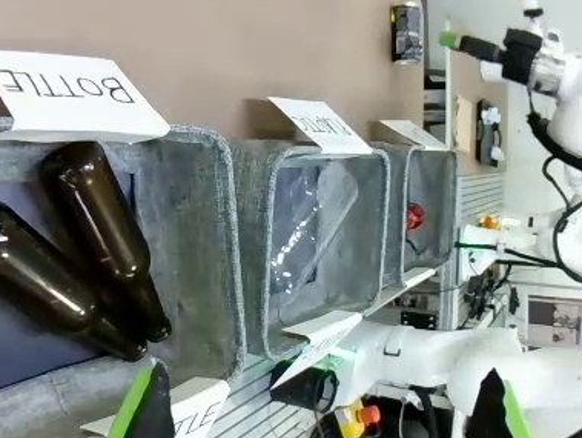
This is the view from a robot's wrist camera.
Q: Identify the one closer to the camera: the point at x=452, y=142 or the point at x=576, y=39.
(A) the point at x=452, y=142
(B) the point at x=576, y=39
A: A
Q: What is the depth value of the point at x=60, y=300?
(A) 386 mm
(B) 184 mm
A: A
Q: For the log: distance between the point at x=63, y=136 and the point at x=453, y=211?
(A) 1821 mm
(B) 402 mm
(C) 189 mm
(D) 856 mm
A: D
